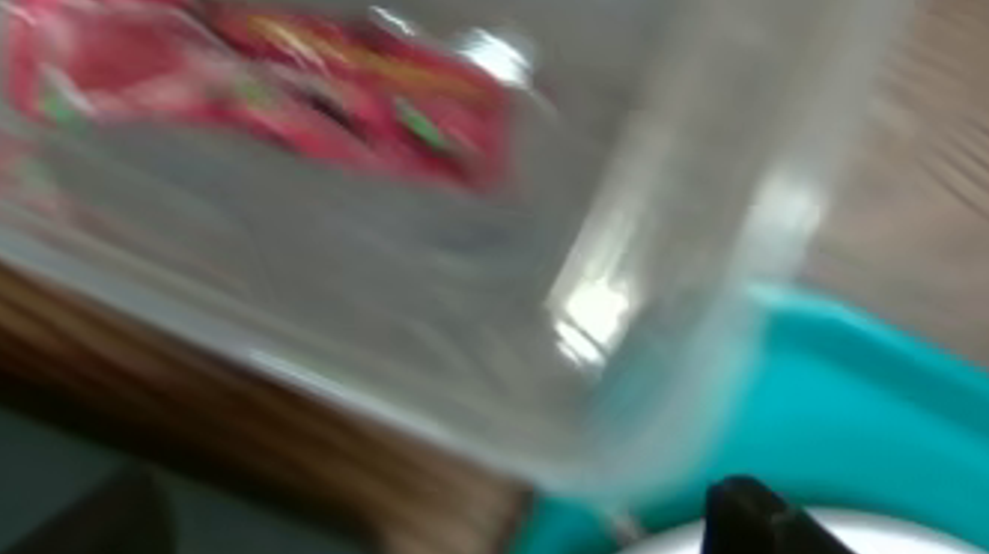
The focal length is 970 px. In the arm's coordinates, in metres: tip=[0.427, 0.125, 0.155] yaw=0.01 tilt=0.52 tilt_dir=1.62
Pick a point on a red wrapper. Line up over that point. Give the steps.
Red wrapper: pixel (129, 49)
Spot straight below the gripper: (449, 340)
Error right in the picture: about -0.083 m
Error up in the picture: about 0.075 m
Picture right, in the arm's axes = (cos(yaw), sin(yaw)) = (cos(0.01), sin(0.01)) = (1.000, 0.010)
Picture up, in the arm's axes = (-sin(yaw), cos(yaw)) = (-0.010, 1.000)
Move = error right * picture right + error up * picture up = -0.083 * (1.000, 0.010) + 0.075 * (-0.010, 1.000) = (-0.084, 0.074) m
New position = tip + move = (0.427, 0.125) + (-0.084, 0.074) = (0.343, 0.199) m
Length of the move = sqrt((-0.084)^2 + 0.074^2) = 0.112 m
Lined up to begin with (within 0.02 m)? 0.112 >= 0.02, so no
